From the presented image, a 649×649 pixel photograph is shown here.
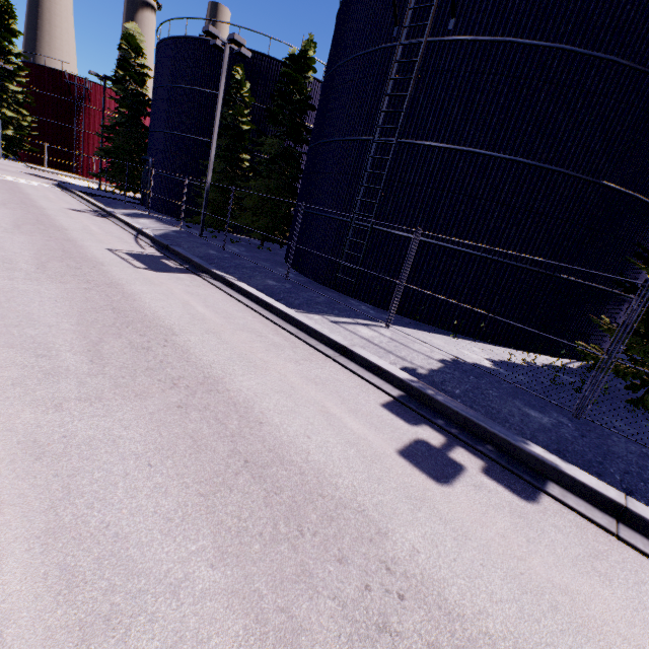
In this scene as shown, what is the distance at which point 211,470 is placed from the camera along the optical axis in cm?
346

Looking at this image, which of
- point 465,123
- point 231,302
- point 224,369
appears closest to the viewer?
point 224,369

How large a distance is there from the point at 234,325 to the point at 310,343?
6.02 feet

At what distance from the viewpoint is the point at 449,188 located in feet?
36.8

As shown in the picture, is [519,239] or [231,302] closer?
[231,302]

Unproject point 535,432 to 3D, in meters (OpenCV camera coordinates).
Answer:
(4.12, 2.10, 6.32)

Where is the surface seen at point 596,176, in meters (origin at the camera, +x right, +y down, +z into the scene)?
(8.79, -4.76, 10.48)

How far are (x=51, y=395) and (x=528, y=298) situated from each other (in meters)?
13.3

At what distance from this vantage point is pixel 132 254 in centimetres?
1155

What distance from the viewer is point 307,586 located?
8.55 feet

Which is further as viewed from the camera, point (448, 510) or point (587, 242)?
point (587, 242)

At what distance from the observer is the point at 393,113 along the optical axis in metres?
11.8

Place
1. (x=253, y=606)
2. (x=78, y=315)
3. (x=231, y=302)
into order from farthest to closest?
1. (x=231, y=302)
2. (x=78, y=315)
3. (x=253, y=606)

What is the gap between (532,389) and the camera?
8289 millimetres

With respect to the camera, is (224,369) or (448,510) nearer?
(448,510)

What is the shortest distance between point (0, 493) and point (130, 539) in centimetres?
117

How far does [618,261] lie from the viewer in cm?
1180

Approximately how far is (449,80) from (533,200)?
4.83m

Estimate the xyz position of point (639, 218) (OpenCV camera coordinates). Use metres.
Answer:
(11.01, -3.70, 11.34)

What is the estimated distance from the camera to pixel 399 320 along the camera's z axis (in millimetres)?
11773

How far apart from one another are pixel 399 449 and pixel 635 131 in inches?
507

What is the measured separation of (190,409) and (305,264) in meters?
12.0

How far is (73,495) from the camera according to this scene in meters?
2.82
